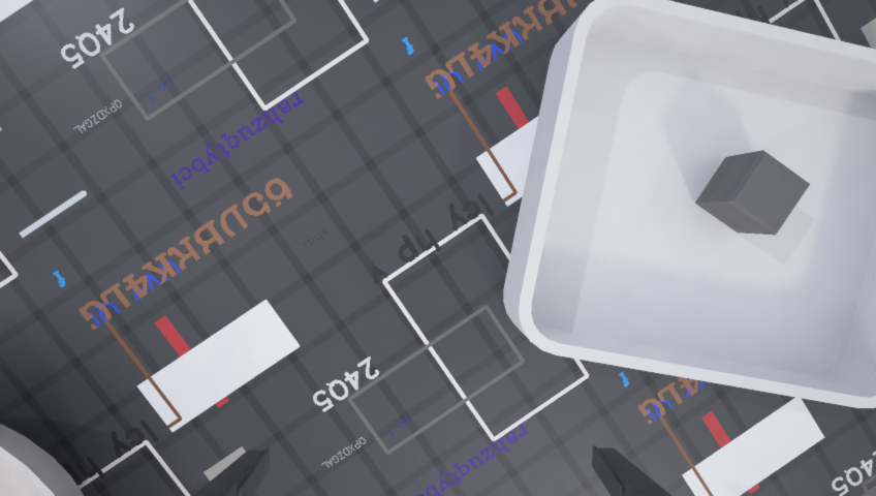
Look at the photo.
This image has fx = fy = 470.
The sideways and vertical offset from the gripper's axis to the cube is 15.6 cm to the right and 7.5 cm up.
Weighing the tray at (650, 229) against the surface at (301, 336), the one closer to the hand is the surface at (301, 336).
To line the gripper up with the surface at (603, 307), it should move 9.5 cm to the right and 1.4 cm up.
For the fingers to point right at the surface at (824, 229), the wrist-cam view says move up.
The surface at (824, 229) lies to the gripper's right.
Looking through the camera, the cube is about 22.7 cm away.
